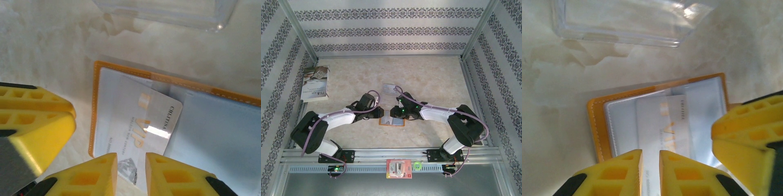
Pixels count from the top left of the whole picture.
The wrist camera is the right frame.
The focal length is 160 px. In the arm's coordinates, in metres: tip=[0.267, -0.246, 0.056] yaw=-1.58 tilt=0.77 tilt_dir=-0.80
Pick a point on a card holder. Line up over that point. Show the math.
Card holder: pixel (597, 122)
Going straight down, the gripper lands at: (626, 146)
Gap right in the picture ≈ -0.020 m
Gap up in the picture ≈ 0.019 m
Picture right, in the arm's axes = (cos(yaw), sin(yaw)) = (cos(-1.58), sin(-1.58)) = (-0.009, -1.000)
Picture up, in the arm's axes = (-sin(yaw), cos(yaw)) = (1.000, -0.009)
Move = gap right × picture right + gap up × picture up = -0.020 × (-0.009, -1.000) + 0.019 × (1.000, -0.009) = (0.019, 0.020) m
Goal = tip + move = (0.267, -0.246) + (0.019, 0.020) = (0.286, -0.226) m
Length of the move = √(0.019² + 0.020²) = 0.028 m
Lined up before moving (within 0.02 m)? 0.028 ≥ 0.02, so no
